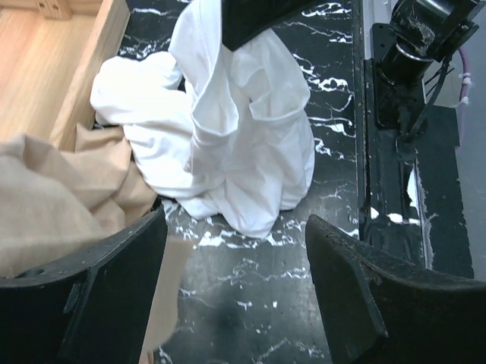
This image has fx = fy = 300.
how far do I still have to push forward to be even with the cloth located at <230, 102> 86 millimeters.
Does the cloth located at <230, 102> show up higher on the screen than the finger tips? Yes.
